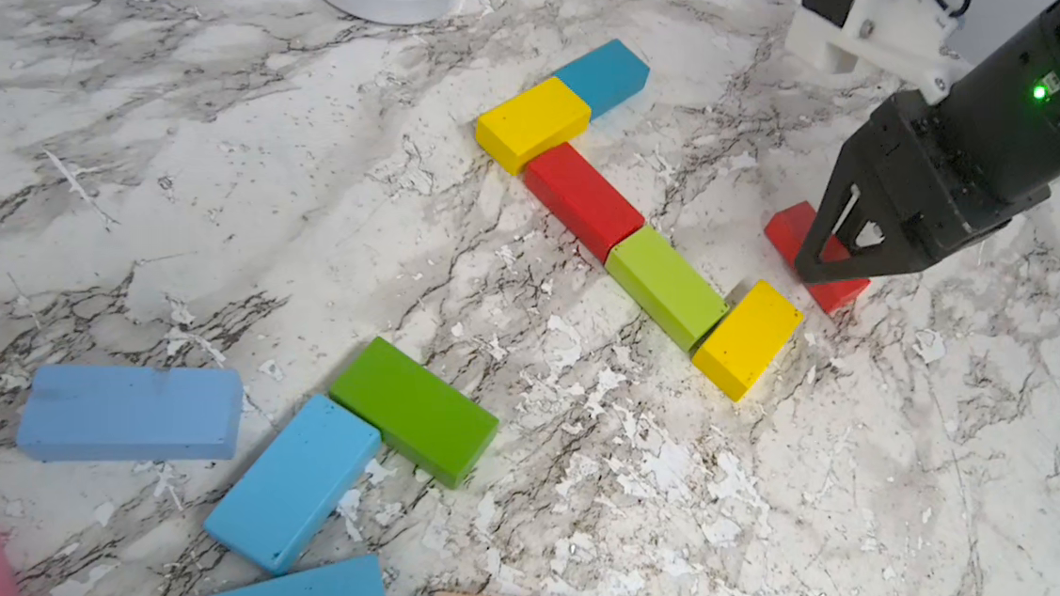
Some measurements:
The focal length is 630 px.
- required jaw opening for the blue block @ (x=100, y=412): 3 cm
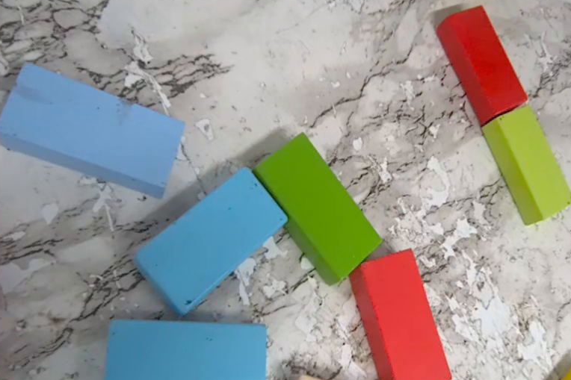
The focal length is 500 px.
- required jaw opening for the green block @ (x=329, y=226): 3 cm
